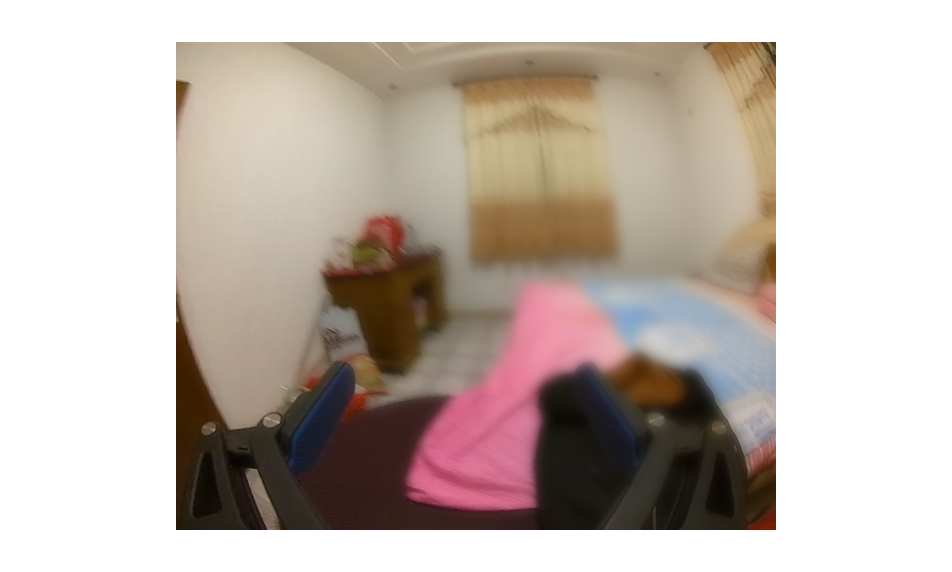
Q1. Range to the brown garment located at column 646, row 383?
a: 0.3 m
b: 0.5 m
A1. b

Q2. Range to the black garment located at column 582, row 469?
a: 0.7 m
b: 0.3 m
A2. b

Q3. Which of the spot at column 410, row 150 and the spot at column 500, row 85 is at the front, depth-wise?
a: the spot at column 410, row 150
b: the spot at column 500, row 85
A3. b

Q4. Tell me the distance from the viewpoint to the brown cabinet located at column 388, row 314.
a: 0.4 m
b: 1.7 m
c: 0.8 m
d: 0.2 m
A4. b

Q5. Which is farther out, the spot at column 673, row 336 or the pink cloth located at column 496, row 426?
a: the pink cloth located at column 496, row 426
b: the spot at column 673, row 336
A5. b

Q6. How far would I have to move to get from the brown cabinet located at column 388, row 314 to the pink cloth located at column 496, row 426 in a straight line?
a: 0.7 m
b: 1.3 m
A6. b

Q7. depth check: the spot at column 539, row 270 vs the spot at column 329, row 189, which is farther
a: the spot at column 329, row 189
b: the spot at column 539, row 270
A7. b

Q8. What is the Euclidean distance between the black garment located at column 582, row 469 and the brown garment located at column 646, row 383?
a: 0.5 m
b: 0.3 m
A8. b

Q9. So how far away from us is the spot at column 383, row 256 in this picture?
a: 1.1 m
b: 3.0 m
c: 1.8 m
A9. c

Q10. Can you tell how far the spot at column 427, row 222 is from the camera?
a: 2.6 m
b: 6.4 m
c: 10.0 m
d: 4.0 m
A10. a

